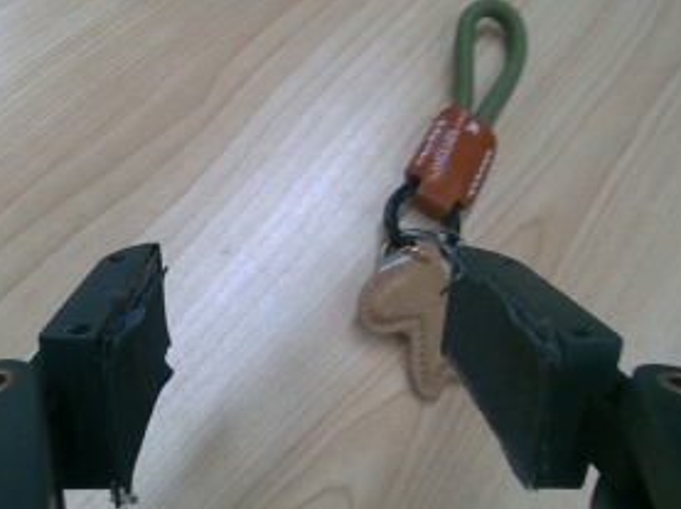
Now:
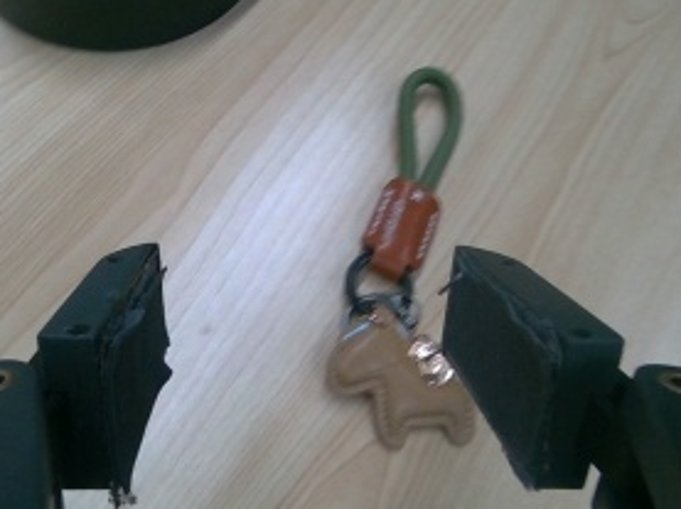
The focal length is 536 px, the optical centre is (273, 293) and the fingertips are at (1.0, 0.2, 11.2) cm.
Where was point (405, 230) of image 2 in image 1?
[457, 163]
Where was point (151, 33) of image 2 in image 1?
out of view
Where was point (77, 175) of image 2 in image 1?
[95, 77]
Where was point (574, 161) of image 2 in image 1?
[646, 114]
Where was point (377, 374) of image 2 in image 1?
[415, 314]
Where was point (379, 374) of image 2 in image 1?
[418, 314]
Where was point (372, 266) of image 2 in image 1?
[416, 200]
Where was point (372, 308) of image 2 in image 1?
[414, 242]
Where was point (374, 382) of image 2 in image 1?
[412, 322]
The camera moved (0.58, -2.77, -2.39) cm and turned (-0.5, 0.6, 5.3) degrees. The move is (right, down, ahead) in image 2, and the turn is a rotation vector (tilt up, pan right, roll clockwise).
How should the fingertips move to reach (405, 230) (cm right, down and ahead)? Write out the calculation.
In image 1: (457, 163)
Lens distortion: small
Without the rotation = (457, 163) rotated by (0.5, -0.6, -5.3) degrees = (438, 142)
Shift in y = 142 - 230 = -88 px
Pixels from centre = 142 - 293 = -151 px
Depth = (focal length · move down - pixels from centre · move ahead) / shift = (536 · (-2.77) - (-151) · (-2.39)) / (-88) = (-1484.72 - 360.89) / (-88) = -1845.61 / (-88) = 21.0 cm
Right of the camera = (x - centre x) · depth / focal length = (405 - 273) · 21.0 / 536 = 5.2 cm
Down from the camera = (y - centre y) · depth / focal length = (230 - 293) · 21.0 / 536 = -2.5 cm
From the fingertips = (right, down, depth) - fingertips = (5.2, -2.5, 21.0) - (1.0, 0.2, 11.2) = (4.2, -2.7, 9.8) cm
Would closing now pinch that exact spot? no
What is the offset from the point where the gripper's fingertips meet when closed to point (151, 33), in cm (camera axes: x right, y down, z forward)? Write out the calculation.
In image 1: out of view, so can't triangulate
Depth by eye ≈ 24.4 cm
Right of the camera = (x - centre x) · depth / focal length = (151 - 273) · 24.4 / 536 = -5.6 cm
Down from the camera = (y - centre y) · depth / focal length = (33 - 293) · 24.4 / 536 = -11.8 cm
From the fingertips = (right, down, depth) - fingertips = (-5.6, -11.8, 24.4) - (1.0, 0.2, 11.2) = (-6.6, -12.0, 13.2) cm
Would closing now pinch that exact spot? no
